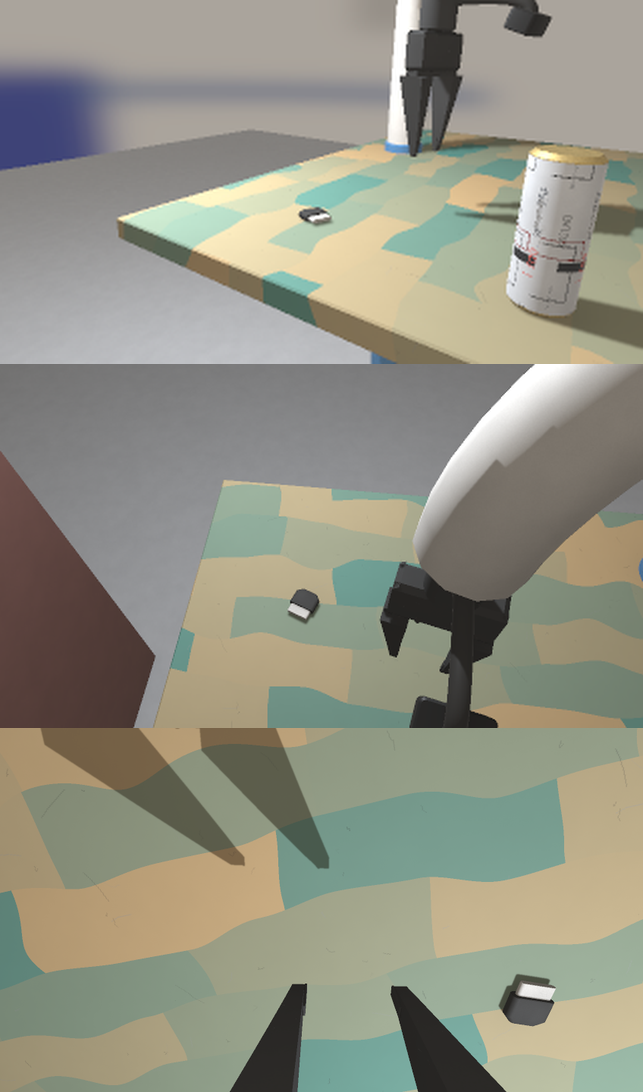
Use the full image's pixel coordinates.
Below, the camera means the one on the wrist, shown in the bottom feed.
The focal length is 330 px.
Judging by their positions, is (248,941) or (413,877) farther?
(248,941)

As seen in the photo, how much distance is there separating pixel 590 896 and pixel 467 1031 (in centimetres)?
13.9

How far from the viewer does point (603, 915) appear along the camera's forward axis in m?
0.24

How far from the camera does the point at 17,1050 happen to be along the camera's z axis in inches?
11.80

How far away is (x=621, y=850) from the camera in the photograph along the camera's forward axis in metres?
0.23

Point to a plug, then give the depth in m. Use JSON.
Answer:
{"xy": [529, 1003], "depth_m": 0.259}

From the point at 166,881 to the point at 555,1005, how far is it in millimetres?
322

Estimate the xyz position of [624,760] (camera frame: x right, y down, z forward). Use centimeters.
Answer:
(18.9, -9.4, 20.7)

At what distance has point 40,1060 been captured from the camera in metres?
0.30

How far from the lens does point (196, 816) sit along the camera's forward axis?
0.22 m

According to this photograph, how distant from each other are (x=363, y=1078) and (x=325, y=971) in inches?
4.58

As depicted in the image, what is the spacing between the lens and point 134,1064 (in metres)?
0.30

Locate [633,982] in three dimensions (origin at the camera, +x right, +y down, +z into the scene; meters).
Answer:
(0.246, 0.057, 0.262)

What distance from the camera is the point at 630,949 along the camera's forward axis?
9.94 inches

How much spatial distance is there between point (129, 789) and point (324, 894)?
5.82 inches

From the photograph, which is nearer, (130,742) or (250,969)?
(130,742)

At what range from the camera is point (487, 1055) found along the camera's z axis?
291 mm

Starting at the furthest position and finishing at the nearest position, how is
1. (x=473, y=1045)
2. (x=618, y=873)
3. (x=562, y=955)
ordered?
(x=473, y=1045)
(x=562, y=955)
(x=618, y=873)
